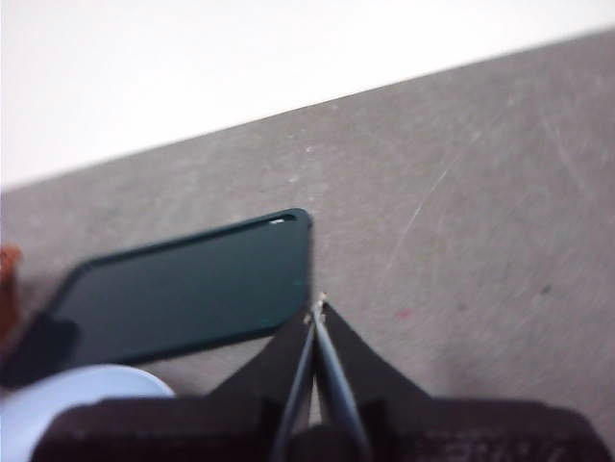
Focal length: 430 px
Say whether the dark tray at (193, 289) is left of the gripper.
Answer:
yes
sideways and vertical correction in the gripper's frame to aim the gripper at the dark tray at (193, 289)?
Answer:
left 10.5 cm, down 11.1 cm
